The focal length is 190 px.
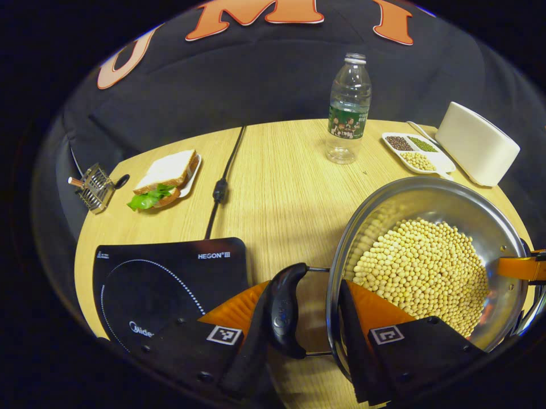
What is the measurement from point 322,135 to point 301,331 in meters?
0.406

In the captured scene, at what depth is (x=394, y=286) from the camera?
0.133 metres

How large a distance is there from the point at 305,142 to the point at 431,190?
26.8cm

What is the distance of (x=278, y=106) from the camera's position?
415mm

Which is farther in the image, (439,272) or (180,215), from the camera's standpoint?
(180,215)

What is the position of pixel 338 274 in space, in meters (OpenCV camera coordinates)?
(0.044, 0.056, 0.111)

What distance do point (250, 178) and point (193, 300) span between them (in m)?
0.222

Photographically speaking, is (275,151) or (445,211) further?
(275,151)

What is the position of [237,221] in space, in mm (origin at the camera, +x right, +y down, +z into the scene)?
(-48, 26, 238)

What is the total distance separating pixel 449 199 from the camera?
142 millimetres

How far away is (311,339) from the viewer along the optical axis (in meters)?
0.127

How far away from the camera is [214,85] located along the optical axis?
34.6 centimetres

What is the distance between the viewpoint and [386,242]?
170 millimetres

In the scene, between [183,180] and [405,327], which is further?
[183,180]

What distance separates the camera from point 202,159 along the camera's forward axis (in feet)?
1.169

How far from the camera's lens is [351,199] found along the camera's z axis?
0.787ft

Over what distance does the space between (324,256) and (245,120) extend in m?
0.445

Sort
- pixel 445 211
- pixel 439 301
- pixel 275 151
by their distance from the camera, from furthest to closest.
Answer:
pixel 275 151 > pixel 445 211 > pixel 439 301

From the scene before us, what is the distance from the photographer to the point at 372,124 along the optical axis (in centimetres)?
40.9

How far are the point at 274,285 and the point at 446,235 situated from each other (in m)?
0.227

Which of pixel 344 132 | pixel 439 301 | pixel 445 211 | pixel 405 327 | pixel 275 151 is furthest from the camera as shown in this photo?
pixel 275 151

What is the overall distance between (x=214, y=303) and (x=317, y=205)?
7.26 inches

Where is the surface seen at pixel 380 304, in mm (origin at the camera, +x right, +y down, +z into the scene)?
(64, 72, 81)
